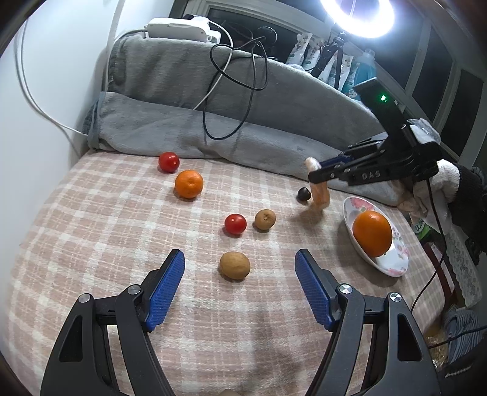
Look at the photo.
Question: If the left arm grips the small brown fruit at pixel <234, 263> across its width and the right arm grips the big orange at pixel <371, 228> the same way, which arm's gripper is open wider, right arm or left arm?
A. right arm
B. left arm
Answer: A. right arm

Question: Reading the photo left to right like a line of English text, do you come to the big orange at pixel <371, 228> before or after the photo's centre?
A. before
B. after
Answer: B. after

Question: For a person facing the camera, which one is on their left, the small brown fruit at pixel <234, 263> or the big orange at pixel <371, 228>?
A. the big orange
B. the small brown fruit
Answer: A. the big orange

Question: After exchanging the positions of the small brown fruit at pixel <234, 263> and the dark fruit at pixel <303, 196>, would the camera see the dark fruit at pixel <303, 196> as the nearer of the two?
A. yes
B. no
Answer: A. yes

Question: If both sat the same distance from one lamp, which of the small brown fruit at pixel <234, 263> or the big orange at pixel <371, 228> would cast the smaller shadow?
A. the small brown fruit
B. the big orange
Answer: A. the small brown fruit

